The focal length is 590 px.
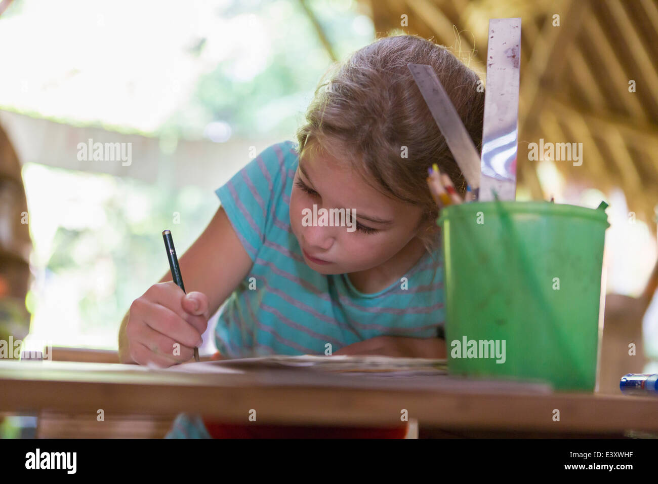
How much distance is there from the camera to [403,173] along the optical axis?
81 centimetres

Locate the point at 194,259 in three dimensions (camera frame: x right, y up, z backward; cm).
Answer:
(-22, -3, -95)

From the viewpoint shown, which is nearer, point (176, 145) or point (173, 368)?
point (173, 368)

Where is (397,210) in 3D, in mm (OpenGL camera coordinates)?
(97, 45, -833)

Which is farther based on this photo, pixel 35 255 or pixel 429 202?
pixel 35 255

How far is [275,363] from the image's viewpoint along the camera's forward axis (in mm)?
475

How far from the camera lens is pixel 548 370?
1.53 feet

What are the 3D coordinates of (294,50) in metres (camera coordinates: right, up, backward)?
(-0.49, 2.68, -8.27)

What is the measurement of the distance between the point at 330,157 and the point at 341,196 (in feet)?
0.19

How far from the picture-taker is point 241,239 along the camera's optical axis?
101cm

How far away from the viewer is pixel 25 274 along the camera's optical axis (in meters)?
2.52

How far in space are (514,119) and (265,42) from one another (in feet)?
26.8

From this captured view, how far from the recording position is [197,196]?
7945 millimetres

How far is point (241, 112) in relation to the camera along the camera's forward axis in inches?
324

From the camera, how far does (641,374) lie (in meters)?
0.61

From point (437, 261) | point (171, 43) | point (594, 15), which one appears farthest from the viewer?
point (171, 43)

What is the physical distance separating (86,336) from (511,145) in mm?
7759

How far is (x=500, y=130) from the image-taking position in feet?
1.75

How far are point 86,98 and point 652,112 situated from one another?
6215 millimetres

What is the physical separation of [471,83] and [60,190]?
741 cm

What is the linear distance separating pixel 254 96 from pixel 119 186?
7.25 feet

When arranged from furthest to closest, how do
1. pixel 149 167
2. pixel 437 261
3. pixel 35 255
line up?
pixel 149 167 > pixel 35 255 > pixel 437 261

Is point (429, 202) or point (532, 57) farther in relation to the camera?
point (532, 57)
